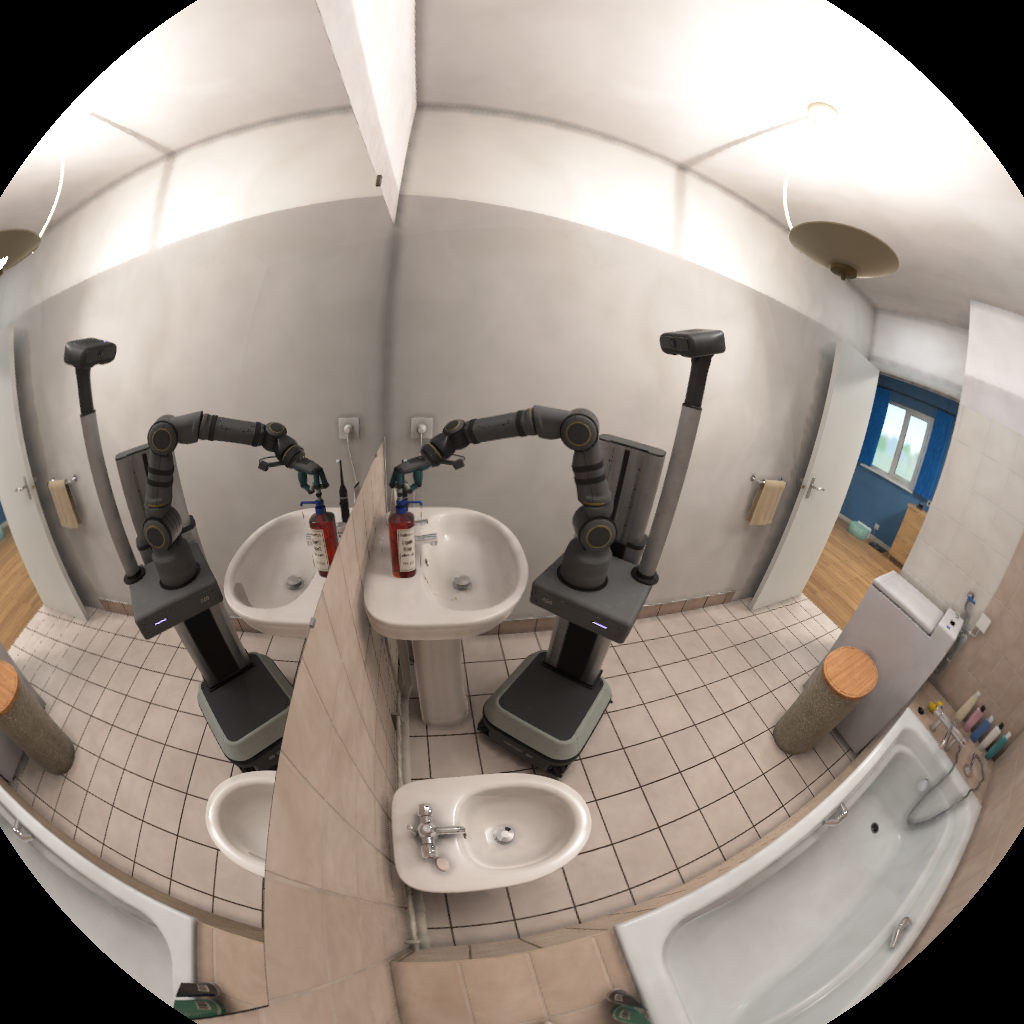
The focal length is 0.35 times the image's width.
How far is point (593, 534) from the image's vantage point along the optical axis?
87.8 centimetres

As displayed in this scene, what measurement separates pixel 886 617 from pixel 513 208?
2494 mm

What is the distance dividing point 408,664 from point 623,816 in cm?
106.0

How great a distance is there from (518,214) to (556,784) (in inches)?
75.40

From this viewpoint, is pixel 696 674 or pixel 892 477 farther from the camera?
pixel 892 477

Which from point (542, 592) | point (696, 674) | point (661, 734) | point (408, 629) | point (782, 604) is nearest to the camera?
point (408, 629)

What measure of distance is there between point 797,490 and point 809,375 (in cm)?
81.2

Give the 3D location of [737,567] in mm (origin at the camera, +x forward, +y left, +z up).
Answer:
(2163, -1567, -386)

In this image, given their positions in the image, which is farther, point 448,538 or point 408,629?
point 448,538

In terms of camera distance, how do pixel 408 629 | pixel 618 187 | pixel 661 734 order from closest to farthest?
1. pixel 408 629
2. pixel 618 187
3. pixel 661 734

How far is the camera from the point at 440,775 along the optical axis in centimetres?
115.0

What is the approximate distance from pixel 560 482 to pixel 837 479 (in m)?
2.15

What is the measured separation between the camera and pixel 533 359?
131.3 cm

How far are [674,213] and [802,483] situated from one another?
5.774ft

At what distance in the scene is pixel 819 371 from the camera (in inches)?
62.36

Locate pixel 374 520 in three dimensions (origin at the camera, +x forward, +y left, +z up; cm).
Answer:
(115.2, 45.9, -2.8)

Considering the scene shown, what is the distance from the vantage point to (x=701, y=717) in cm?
144.4

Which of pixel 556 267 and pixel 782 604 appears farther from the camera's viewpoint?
pixel 782 604

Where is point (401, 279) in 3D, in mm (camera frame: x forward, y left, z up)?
(1074, 397, 835)

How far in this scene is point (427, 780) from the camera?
82.1cm

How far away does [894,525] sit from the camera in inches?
129.66

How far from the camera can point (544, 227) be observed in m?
1.07

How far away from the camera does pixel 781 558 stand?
2.03 metres
